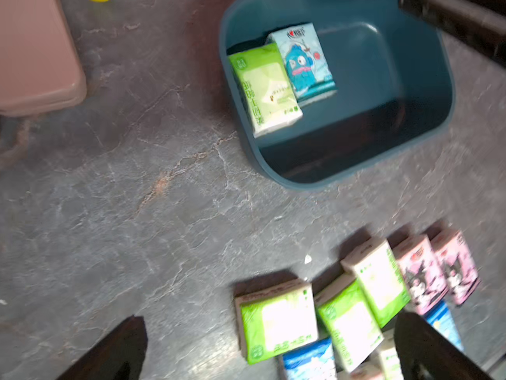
Sideways, where's the blue pack at x=311, y=78 compared to the fingertips? I need it in inches. Answer in a sentence.
Compared with the fingertips, the blue pack at x=311, y=78 sits off to the side by 1.6 inches to the right.

How much do I need to move up or down, in my own frame, to center the gripper on the light green pack at x=275, y=111? I need it in inches. Answer in a sentence.
In the wrist view, the vertical jog that puts the tool tip in line with the light green pack at x=275, y=111 is 1.1 inches up.

How far do the fingertips need to slide left or right to match up with the light green pack at x=275, y=111? I need it in inches. Answer in a sentence.
With respect to the gripper tips, the lateral displacement of the light green pack at x=275, y=111 is 0.2 inches to the right.

vertical offset, wrist-cam image, gripper line to the blue pack at x=311, y=78
I need it in inches. Answer in a sentence.
For the arm to point straight at the blue pack at x=311, y=78, its up/down shift in the gripper's own frame is 2.1 inches up.

